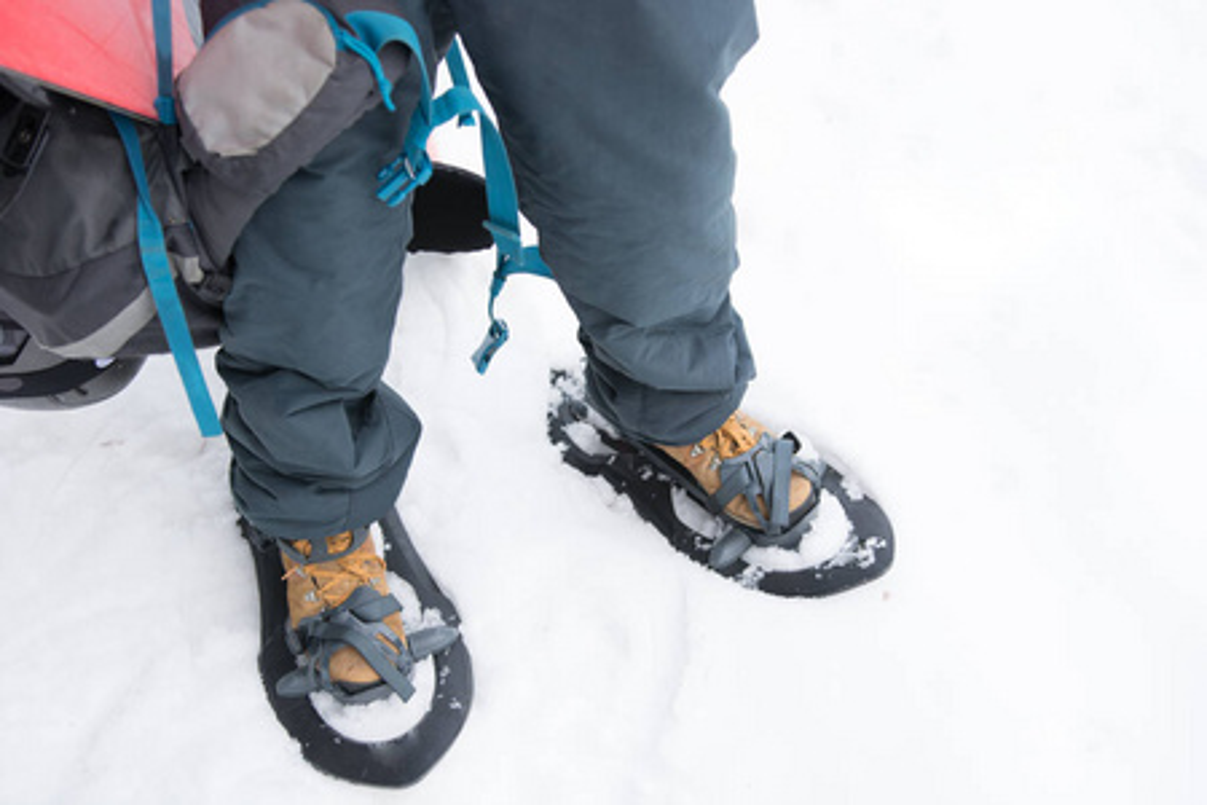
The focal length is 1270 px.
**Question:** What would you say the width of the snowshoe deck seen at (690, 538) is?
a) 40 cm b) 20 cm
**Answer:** b

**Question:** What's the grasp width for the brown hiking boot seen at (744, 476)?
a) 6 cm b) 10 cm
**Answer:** b

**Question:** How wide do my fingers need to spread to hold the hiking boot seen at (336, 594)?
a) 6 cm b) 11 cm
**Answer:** b

